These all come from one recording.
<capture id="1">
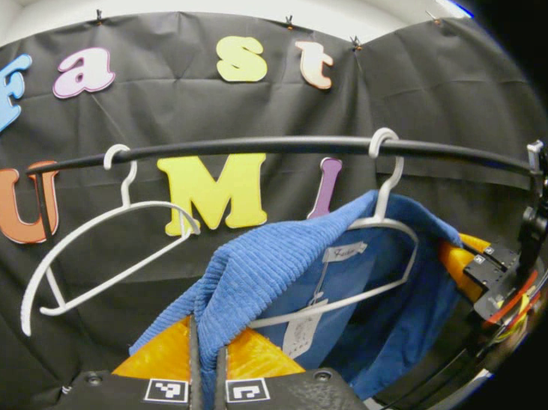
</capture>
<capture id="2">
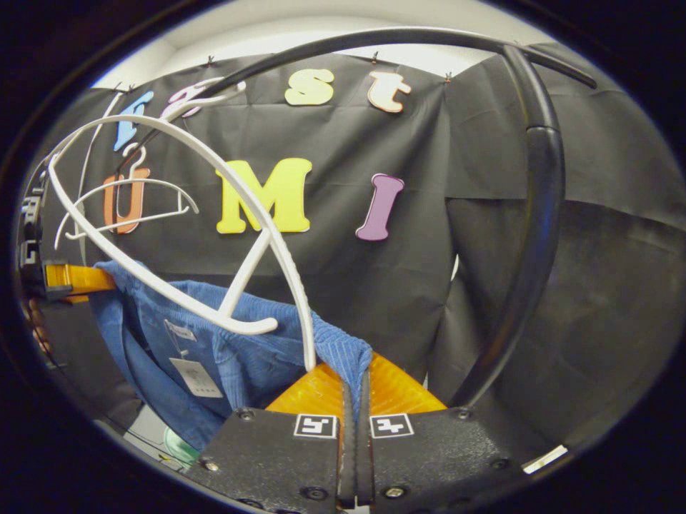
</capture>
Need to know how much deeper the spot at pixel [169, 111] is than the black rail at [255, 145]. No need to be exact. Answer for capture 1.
395mm
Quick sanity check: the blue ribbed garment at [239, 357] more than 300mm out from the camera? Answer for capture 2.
No
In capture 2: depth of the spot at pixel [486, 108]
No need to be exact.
505mm
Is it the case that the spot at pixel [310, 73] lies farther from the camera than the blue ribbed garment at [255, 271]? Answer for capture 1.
Yes
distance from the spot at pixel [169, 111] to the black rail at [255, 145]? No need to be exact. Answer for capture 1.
545mm
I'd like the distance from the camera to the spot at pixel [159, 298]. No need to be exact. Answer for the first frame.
685mm
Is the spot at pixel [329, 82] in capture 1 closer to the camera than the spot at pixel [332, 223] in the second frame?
No
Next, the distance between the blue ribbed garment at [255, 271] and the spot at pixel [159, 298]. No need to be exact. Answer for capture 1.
749mm
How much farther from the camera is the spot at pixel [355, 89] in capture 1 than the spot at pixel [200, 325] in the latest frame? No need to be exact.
758mm
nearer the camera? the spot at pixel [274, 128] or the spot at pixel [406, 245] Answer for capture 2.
The spot at pixel [274, 128]
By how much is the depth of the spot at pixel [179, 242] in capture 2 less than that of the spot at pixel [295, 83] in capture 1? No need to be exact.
145mm
